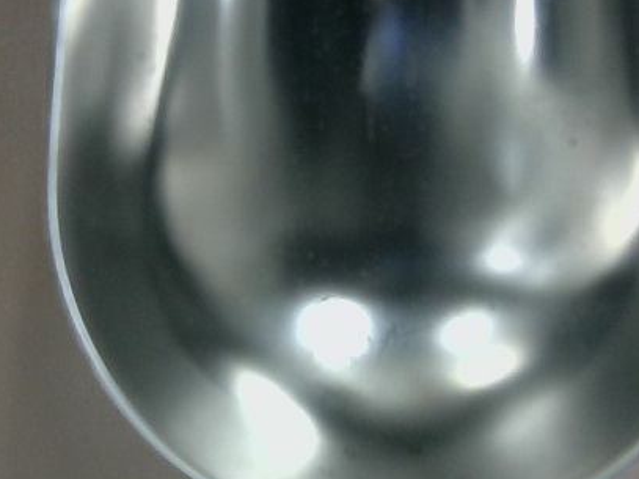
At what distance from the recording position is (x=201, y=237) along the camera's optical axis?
0.143 metres

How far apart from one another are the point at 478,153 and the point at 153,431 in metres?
0.081

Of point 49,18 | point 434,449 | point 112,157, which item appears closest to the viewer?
point 434,449

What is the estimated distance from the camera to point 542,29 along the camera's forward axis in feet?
0.491

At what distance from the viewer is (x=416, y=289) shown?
0.461 ft

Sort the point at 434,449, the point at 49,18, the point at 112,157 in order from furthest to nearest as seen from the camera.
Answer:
the point at 49,18 → the point at 112,157 → the point at 434,449

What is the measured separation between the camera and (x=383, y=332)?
137 mm

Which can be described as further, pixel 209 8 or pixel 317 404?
pixel 209 8

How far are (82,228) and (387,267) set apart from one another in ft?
0.193

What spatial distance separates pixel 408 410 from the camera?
0.129m

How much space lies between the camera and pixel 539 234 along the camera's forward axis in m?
0.143

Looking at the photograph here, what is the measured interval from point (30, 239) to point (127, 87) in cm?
12.0

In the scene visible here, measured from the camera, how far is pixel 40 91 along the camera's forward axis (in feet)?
0.789

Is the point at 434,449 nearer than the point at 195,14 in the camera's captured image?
Yes

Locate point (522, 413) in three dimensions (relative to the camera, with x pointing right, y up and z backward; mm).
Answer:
(36, -31, -129)

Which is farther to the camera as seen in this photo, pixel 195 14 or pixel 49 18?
pixel 49 18

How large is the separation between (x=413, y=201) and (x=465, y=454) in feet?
0.163

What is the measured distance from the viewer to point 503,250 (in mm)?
142

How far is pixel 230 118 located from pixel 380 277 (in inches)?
1.75

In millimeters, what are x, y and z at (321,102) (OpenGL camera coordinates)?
(0, 28, -148)

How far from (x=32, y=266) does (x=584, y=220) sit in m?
0.185

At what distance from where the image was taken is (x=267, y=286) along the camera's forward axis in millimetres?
141

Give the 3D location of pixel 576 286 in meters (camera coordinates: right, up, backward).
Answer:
(0.050, -0.009, -0.140)
